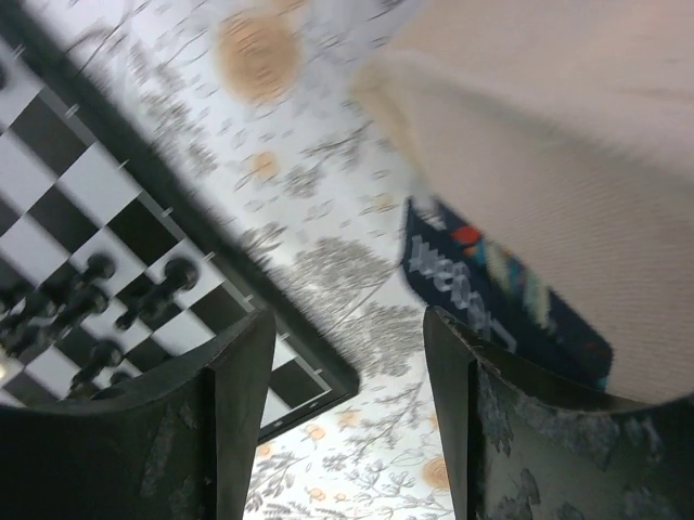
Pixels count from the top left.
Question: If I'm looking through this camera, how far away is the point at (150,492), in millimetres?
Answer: 65

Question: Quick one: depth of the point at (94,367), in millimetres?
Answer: 273

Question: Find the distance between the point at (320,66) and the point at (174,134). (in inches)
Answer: 3.4

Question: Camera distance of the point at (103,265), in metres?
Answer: 0.241

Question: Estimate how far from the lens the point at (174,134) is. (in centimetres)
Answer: 22.2

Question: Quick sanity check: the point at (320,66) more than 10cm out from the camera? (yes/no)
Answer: yes

